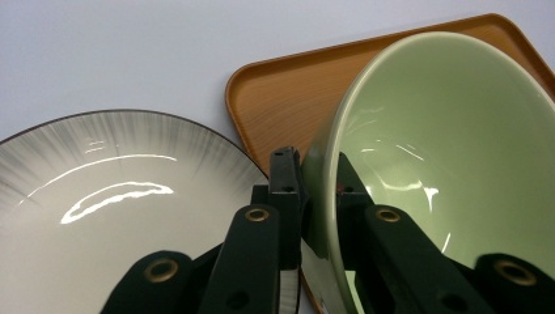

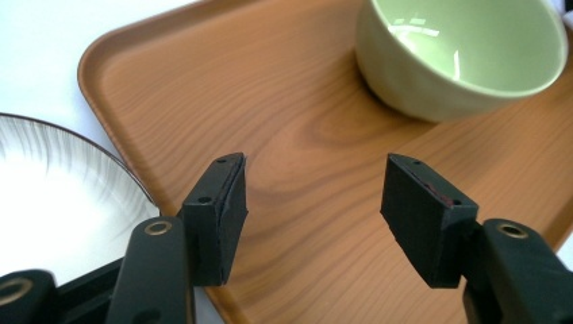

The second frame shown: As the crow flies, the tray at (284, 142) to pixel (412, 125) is 95 mm.
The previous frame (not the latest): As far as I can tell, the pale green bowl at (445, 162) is 172 mm from the camera.
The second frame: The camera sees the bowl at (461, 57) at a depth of 218 mm.
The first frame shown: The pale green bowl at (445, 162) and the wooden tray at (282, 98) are 124 mm apart.
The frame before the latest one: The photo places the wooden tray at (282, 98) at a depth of 228 mm.
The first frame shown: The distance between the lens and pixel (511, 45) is 345 mm.
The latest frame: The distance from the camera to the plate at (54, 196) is 141 mm.
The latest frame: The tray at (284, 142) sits 182 mm from the camera.
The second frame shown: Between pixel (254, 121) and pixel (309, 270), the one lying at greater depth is pixel (254, 121).
